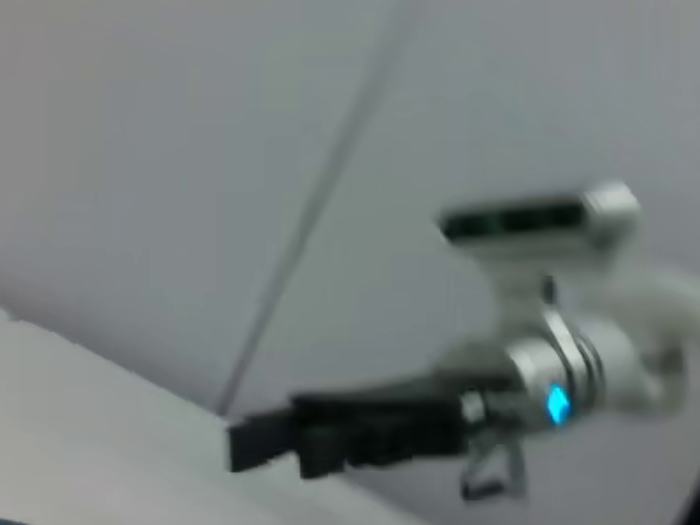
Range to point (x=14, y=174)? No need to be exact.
99 cm

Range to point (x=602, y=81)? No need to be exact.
89 cm

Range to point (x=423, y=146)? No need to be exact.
92 cm

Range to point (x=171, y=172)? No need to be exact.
96 cm

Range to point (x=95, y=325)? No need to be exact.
98 cm

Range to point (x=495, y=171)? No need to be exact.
91 cm

